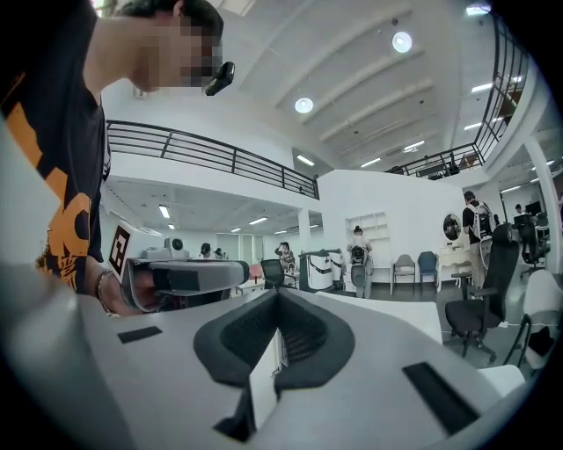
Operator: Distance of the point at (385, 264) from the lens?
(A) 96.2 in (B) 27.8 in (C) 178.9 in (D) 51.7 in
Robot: A
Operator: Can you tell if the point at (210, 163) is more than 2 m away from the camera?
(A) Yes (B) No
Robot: A
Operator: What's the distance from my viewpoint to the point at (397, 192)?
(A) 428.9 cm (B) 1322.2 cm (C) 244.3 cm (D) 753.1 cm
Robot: C
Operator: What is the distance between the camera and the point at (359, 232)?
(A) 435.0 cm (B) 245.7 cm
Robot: B
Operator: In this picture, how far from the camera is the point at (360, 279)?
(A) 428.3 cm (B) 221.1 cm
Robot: B
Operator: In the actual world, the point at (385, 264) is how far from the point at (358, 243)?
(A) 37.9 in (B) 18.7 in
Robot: A
